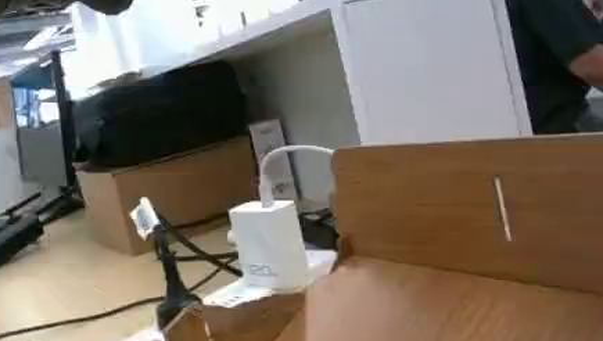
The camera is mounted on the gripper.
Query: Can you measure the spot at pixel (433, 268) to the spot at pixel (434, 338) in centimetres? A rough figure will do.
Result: 5
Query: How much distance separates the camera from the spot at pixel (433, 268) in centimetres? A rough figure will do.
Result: 31
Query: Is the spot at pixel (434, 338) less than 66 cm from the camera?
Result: yep
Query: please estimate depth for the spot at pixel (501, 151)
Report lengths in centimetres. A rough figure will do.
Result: 27
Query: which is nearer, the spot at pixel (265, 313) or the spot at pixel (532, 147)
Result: spot at pixel (532, 147)
